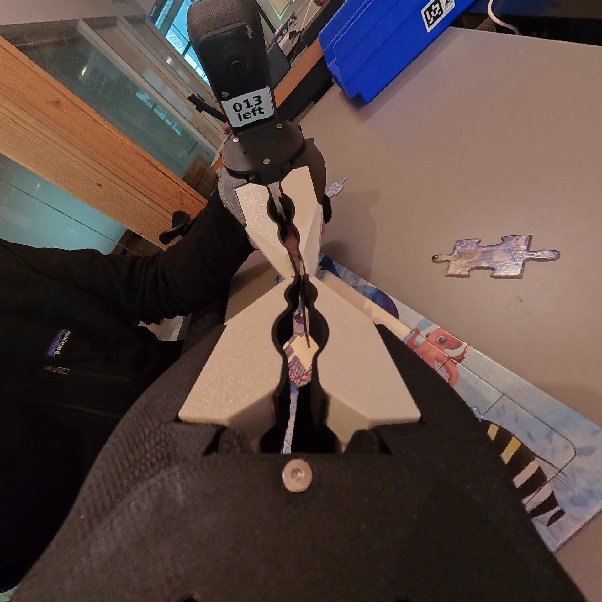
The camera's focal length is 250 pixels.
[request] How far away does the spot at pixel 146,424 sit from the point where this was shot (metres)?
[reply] About 0.062 metres.
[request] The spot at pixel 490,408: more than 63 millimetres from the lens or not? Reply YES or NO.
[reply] YES.
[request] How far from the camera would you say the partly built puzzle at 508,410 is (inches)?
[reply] About 5.5 inches.
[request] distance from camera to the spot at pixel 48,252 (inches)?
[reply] About 14.8 inches.
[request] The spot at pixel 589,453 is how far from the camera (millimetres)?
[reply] About 115 millimetres.
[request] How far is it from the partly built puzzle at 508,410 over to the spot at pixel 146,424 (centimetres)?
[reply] About 17.5 centimetres.
